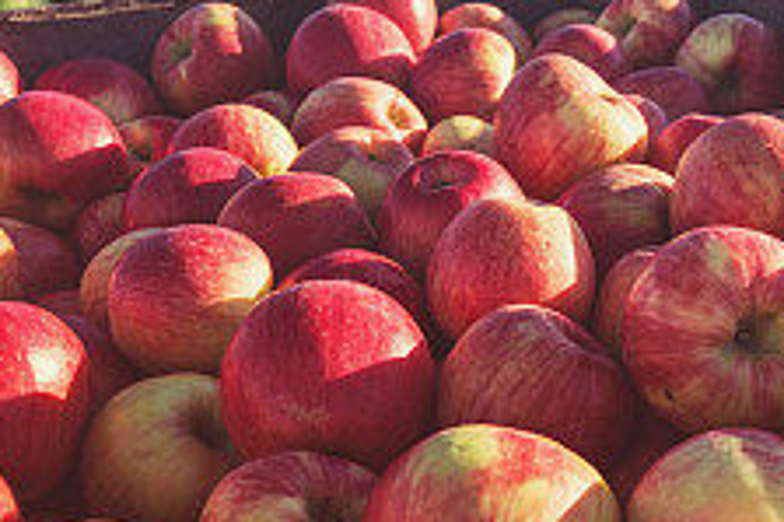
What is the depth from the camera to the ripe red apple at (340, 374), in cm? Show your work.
Edge pixels: (218, 374), (436, 374)
True size across the view ≈ 6.9 cm
Size in the image = 436 - 218 = 218 px
Focal length ≈ 1720 px
Distance from the camera = focal length · true size / size in the image = 1720 · 6.9 / 218 = 54.4 cm
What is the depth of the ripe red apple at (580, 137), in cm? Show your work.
Edge pixels: (511, 176), (632, 99)
True size across the view ≈ 6.2 cm
Size in the image = √((632 - 511)² + (176 - 99)²) = 143 px
Distance from the camera = focal length · true size / size in the image = 1720 · 6.2 / 143 = 74.6 cm
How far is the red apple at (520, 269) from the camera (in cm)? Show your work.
Edge pixels: (424, 276), (596, 276)
True size across the view ≈ 6.0 cm
Size in the image = 596 - 424 = 172 px
Distance from the camera = focal length · true size / size in the image = 1720 · 6.0 / 172 = 60.0 cm
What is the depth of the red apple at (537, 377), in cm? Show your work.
Edge pixels: (442, 362), (638, 415)
True size across the view ≈ 6.5 cm
Size in the image = √((638 - 442)² + (415 - 362)²) = 203 px
Distance from the camera = focal length · true size / size in the image = 1720 · 6.5 / 203 = 55.1 cm
